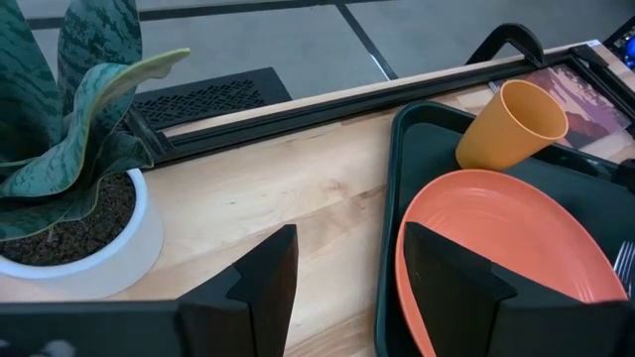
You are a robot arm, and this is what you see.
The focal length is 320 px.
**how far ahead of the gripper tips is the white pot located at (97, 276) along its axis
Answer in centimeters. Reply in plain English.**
Only counting the approach direction, the white pot located at (97, 276) is forward of the fingertip plane by 7.7 cm.

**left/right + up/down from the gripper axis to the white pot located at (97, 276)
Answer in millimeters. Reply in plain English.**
To line the gripper up with the white pot located at (97, 276) in its own frame, it should move 156 mm to the left and 73 mm down.

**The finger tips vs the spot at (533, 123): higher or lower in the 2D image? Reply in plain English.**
The finger tips are lower in the 2D image.

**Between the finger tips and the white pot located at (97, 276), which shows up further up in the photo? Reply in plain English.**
The finger tips are further up in the photo.

